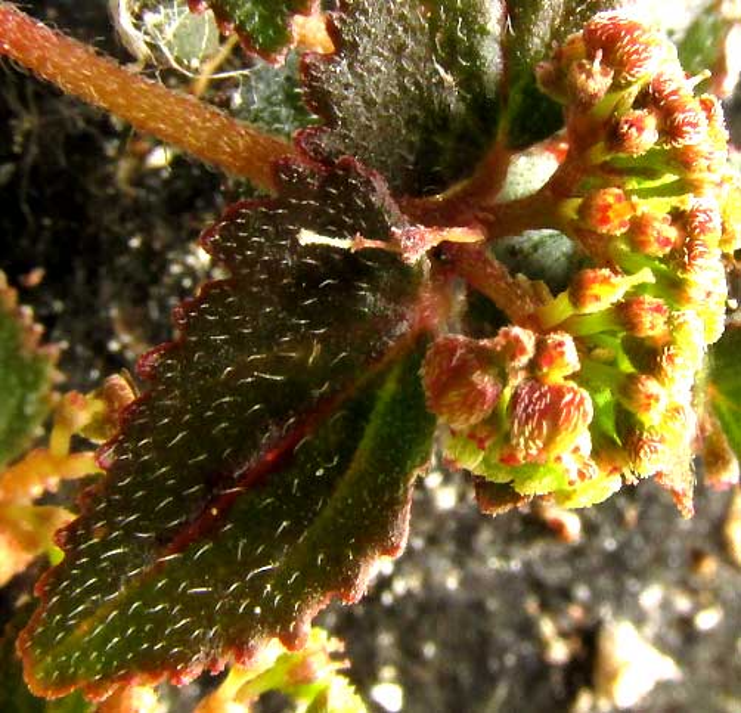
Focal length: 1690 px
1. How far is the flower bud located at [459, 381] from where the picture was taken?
approximately 1.4 inches
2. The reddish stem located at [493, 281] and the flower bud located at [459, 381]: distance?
approximately 0.2 inches
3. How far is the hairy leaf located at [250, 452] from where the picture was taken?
approximately 1.5 inches
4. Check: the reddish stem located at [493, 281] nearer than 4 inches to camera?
yes
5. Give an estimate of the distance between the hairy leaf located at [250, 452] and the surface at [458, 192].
approximately 0.3 inches
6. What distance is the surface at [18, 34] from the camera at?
approximately 1.6 inches
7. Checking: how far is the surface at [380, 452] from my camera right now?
approximately 1.6 inches
